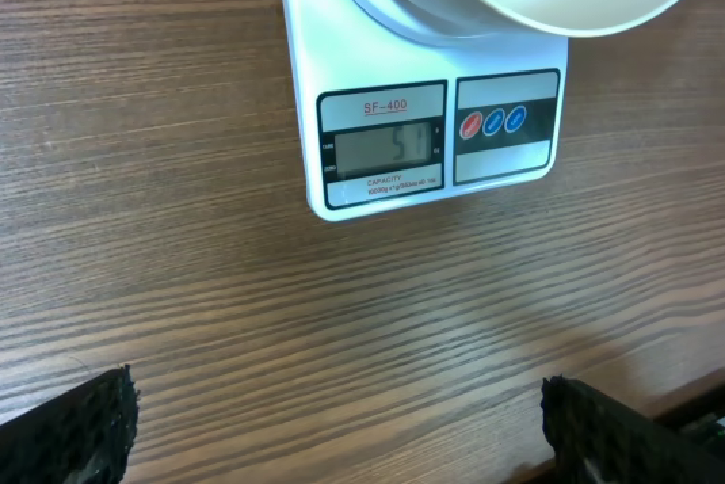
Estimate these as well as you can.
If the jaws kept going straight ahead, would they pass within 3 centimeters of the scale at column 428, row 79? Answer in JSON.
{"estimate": false}
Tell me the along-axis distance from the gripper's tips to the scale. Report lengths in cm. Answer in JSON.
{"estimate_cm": 15.2}
